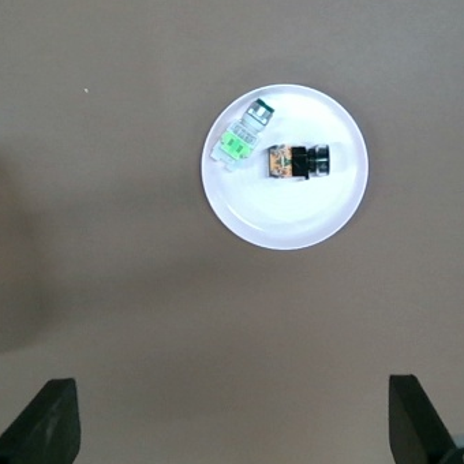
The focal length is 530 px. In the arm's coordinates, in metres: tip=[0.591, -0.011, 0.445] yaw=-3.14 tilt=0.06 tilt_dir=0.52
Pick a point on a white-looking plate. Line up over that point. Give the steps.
White-looking plate: pixel (279, 213)
Where the gripper would land: (273, 191)
Offset right in the picture ≈ 0.006 m
Offset up in the picture ≈ -0.026 m
Picture right, in the arm's axes = (cos(yaw), sin(yaw)) = (cos(-3.14), sin(-3.14)) = (-1.000, -0.002)
Picture up, in the arm's axes = (-sin(yaw), cos(yaw)) = (0.002, -1.000)
Move = offset right × picture right + offset up × picture up = 0.006 × (-1.000, -0.002) + (-0.026) × (0.002, -1.000) = (-0.006, 0.026) m
Goal = tip + move = (0.591, -0.011) + (-0.006, 0.026) = (0.585, 0.015) m
Distance to move = √((-0.006)² + 0.026²) = 0.027 m
Lined up before the move (within 0.02 m)? 0.027 ≥ 0.02, so no
